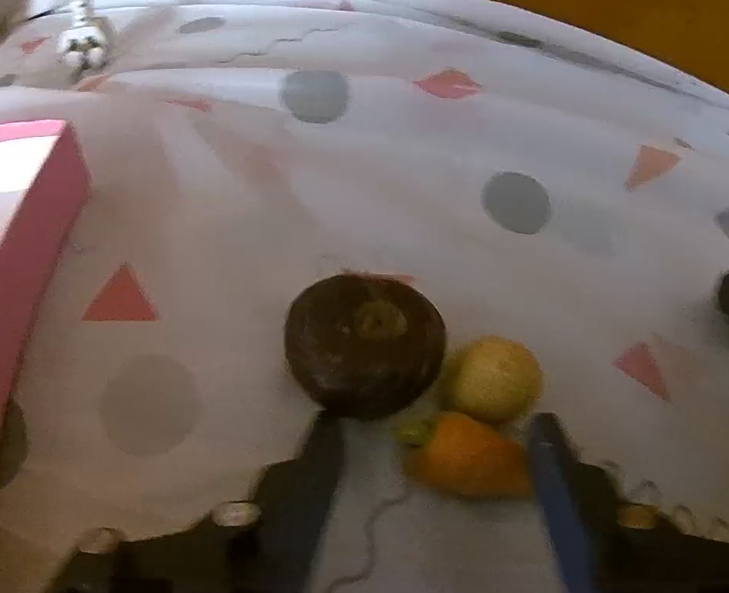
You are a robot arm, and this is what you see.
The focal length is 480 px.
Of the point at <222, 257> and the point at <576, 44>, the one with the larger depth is the point at <576, 44>.
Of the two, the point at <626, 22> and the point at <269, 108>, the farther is the point at <626, 22>.
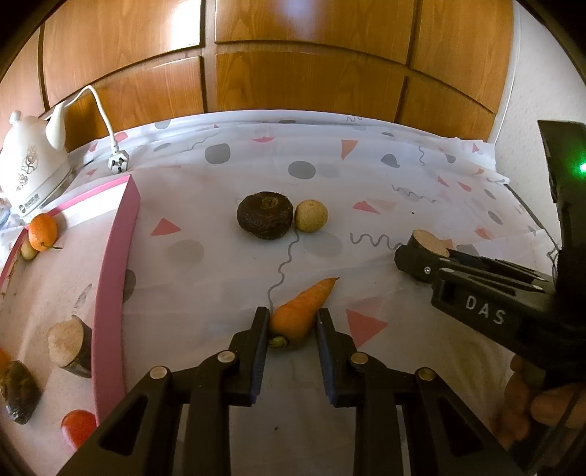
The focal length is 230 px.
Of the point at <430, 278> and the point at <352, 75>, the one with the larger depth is the point at <352, 75>.
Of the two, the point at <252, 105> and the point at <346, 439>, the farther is the point at <252, 105>.
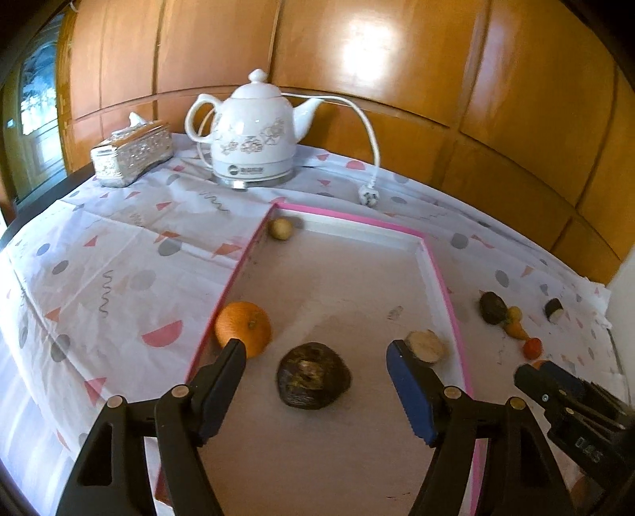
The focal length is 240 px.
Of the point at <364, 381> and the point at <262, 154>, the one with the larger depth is the point at <262, 154>.
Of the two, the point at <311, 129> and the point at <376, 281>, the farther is the point at <311, 129>.
